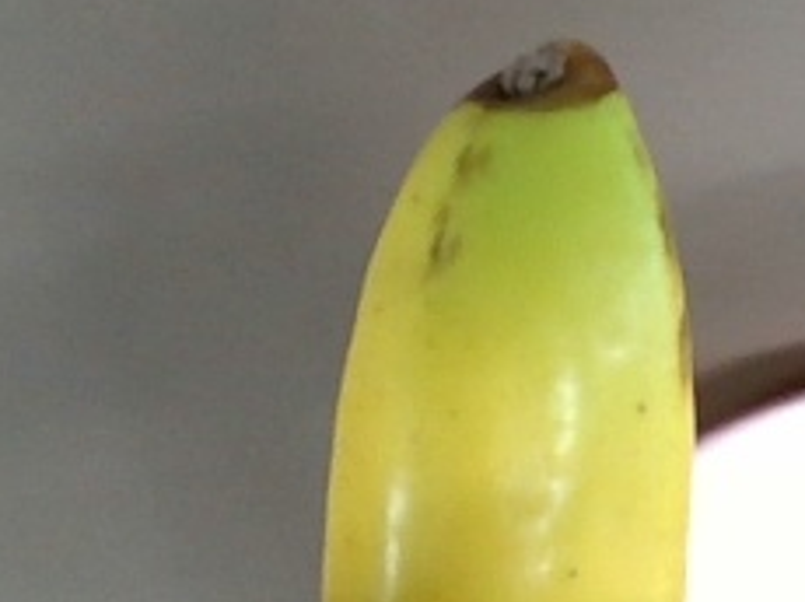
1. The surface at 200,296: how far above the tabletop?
0.000 metres
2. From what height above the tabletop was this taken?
0.264 metres
